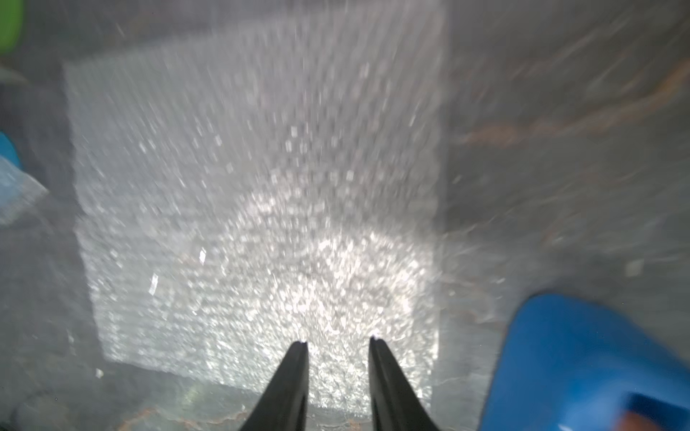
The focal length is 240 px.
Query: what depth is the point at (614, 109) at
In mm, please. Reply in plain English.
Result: Relative to the camera, the point at (614, 109) sits at a depth of 123 millimeters.
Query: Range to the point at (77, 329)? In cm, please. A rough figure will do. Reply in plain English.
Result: The distance from the camera to the point at (77, 329) is 25 centimeters.
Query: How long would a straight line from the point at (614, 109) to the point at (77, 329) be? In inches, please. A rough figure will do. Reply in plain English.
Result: The estimated distance from the point at (77, 329) to the point at (614, 109) is 18 inches.
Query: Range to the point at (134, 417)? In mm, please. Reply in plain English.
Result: Looking through the camera, the point at (134, 417) is about 243 millimeters away.
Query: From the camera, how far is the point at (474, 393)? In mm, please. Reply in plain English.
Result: From the viewpoint of this photo, the point at (474, 393) is 157 millimeters away.
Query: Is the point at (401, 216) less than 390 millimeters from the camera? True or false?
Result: true
